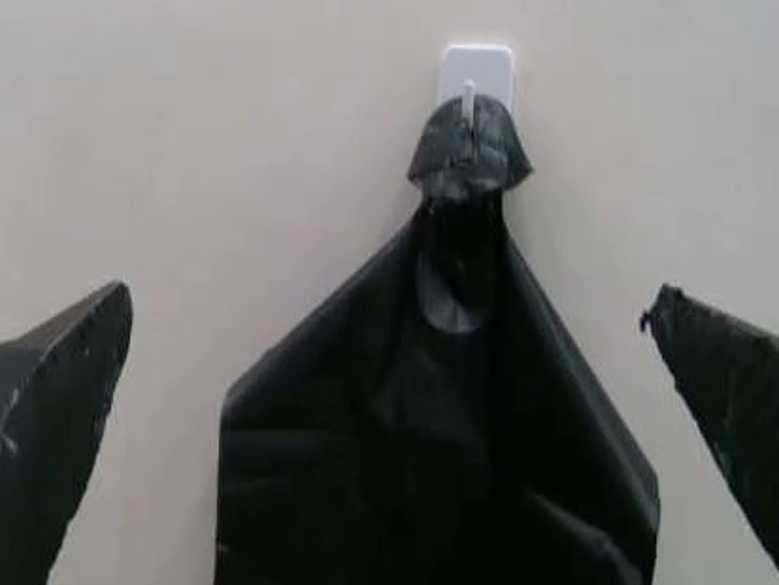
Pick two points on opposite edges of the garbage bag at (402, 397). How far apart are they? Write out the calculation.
Physical size ≈ 23.0 cm
Edges: (228, 395), (608, 400)
Size in pixels = √((608 - 228)² + (400 - 395)²) = 380 px
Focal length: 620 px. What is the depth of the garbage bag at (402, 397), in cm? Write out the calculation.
Depth = focal length × physical size / size in pixels = 620 × 23.0 / 380 = 37.5 cm
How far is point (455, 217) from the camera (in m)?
0.40
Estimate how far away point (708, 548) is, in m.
0.36
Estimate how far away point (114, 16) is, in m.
0.51
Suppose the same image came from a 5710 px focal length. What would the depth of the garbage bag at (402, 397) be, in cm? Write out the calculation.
Depth = focal length × physical size / size in pixels = 5710 × 23.0 / 380 = 345.6 cm
